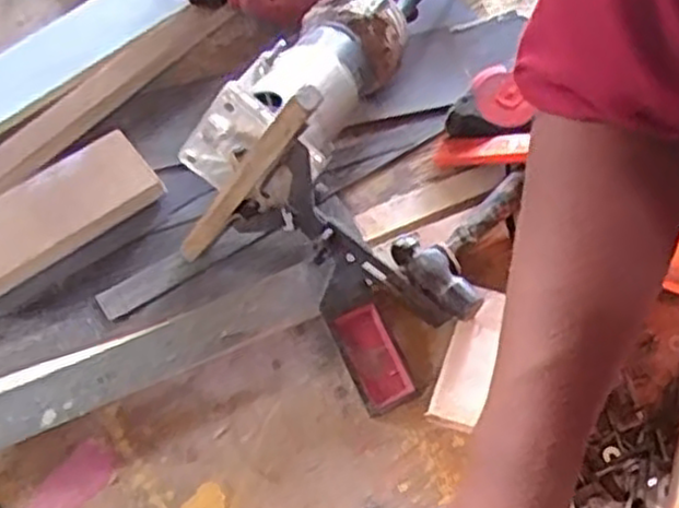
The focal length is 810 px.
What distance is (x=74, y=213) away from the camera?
64.7 cm

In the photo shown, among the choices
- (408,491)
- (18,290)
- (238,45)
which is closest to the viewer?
(408,491)

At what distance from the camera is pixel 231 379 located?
59.8 centimetres

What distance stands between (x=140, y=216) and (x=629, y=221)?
0.392 metres

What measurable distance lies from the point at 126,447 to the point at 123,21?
1.288 feet

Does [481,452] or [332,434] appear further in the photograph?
[332,434]

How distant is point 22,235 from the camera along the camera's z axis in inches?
25.17

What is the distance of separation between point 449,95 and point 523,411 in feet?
1.216

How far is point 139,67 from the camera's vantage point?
722 millimetres

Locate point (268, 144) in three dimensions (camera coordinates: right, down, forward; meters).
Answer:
(-0.043, -0.067, 0.511)

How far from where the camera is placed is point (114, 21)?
2.496ft

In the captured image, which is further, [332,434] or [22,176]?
[22,176]

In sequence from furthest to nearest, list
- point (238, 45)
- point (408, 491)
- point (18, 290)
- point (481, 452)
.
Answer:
point (238, 45)
point (18, 290)
point (408, 491)
point (481, 452)

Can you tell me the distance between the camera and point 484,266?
640 mm

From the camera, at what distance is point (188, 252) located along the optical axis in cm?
62.9

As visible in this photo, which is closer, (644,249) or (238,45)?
(644,249)

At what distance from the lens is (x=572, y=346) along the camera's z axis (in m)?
0.393

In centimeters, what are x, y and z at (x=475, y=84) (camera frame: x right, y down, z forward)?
(11.1, -13.7, 66.2)

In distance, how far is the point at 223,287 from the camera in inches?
24.63

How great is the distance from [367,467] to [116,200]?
0.286 m

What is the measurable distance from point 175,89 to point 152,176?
0.108m

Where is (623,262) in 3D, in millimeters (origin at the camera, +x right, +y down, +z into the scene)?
(148, 5, 413)
